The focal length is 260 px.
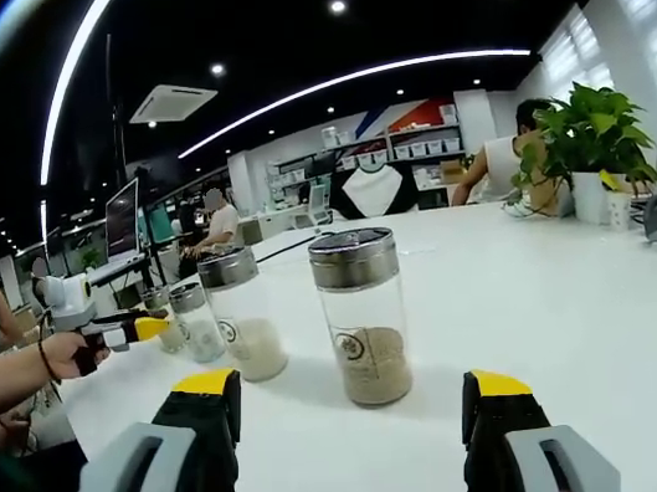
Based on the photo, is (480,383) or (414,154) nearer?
(480,383)

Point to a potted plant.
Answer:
[590,145]

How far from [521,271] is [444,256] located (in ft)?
0.530

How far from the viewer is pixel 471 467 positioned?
5.1cm

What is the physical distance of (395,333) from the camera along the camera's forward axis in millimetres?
155

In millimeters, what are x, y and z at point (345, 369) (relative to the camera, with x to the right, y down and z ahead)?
(11, 84, 165)

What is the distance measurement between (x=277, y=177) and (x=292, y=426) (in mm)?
6153

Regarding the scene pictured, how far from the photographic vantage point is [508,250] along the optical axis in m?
0.391

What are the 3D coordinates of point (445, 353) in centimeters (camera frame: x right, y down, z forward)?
(10.1, 9.4, 20.0)

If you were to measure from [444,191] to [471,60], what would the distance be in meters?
2.733

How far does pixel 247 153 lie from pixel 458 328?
663.6 centimetres

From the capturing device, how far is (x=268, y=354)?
0.221m

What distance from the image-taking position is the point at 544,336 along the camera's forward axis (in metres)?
0.167

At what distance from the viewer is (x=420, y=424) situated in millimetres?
135

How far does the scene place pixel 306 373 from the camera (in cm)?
22.3

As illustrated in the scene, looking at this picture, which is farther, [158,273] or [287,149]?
[287,149]

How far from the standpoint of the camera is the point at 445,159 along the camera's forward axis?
4.219 meters

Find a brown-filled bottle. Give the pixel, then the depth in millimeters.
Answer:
(360,317), 148 millimeters

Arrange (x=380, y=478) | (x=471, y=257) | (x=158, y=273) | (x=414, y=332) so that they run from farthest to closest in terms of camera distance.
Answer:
1. (x=158, y=273)
2. (x=471, y=257)
3. (x=414, y=332)
4. (x=380, y=478)
